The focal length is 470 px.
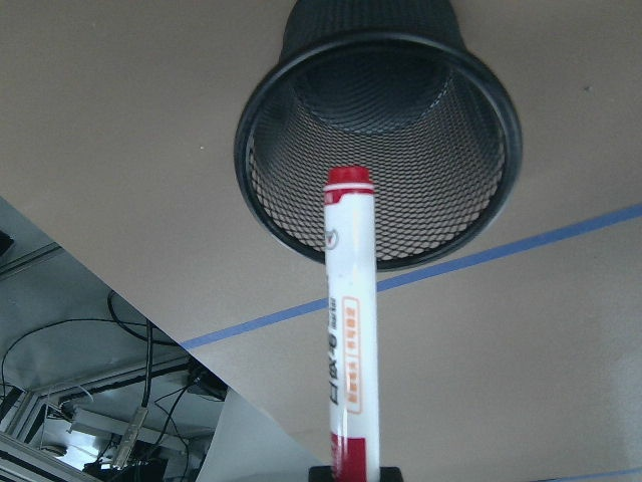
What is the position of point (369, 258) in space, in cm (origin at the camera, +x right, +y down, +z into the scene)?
(1.2, 0.4, 11.5)

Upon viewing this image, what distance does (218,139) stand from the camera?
0.864ft

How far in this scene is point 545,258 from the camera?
1.009 ft

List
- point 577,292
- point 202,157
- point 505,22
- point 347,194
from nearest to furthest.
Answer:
point 347,194 < point 505,22 < point 202,157 < point 577,292

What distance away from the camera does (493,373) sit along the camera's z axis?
41.0 centimetres

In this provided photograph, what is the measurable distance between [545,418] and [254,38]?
442mm

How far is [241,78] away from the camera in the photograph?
237 mm

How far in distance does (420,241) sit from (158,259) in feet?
0.726

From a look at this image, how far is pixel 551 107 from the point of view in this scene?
0.236 metres

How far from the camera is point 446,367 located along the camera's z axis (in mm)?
407

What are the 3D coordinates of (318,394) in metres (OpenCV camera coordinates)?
(-0.003, 0.147, 0.452)

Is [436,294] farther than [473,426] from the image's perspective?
No

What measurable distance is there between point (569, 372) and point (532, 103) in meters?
0.267

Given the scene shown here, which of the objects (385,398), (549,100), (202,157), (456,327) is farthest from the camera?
(385,398)

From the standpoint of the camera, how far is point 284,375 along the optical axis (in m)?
0.430

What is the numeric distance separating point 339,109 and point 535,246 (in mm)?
161

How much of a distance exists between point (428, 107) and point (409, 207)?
6.2cm

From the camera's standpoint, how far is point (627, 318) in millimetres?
344

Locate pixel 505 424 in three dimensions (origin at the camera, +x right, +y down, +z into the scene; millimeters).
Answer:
(188, 186, 476)

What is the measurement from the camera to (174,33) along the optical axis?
223 mm

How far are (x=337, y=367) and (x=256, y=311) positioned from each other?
0.851 feet

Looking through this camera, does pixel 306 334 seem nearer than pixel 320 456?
Yes
